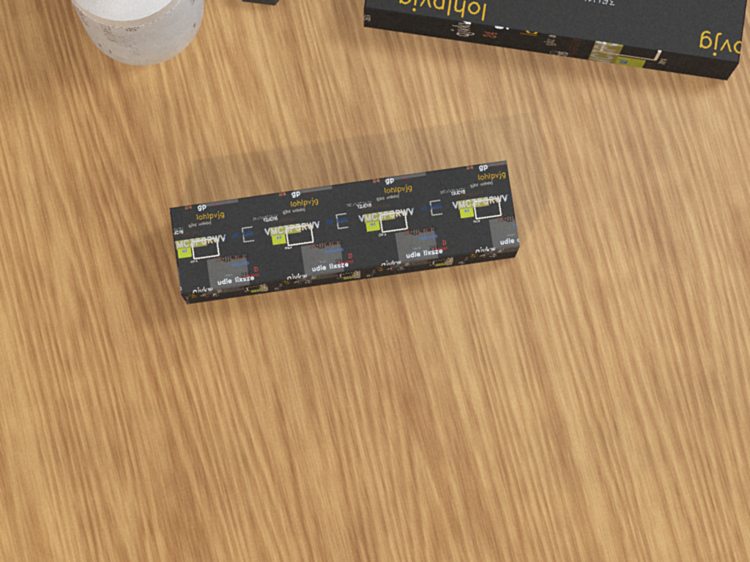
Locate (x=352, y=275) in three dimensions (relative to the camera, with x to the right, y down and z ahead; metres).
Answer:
(-0.012, -0.003, 1.233)

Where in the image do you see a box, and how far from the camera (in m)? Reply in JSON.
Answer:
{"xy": [344, 232], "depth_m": 1.215}

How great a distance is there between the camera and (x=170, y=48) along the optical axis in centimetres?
125.1

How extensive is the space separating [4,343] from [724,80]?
1.386 feet

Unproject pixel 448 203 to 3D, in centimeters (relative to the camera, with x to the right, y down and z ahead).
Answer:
(3.9, -4.1, 121.7)

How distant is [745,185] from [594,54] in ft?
0.362

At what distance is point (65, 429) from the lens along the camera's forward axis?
124.3 cm

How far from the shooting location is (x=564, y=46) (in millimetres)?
1249

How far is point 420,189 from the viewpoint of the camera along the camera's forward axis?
121.8cm

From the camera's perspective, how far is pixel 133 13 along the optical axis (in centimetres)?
116.8

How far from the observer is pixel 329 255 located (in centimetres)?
121.3

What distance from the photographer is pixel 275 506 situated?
1.238m

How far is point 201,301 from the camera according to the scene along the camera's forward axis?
4.099ft

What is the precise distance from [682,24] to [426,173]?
16.0cm

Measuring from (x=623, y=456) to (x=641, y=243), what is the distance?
0.118m
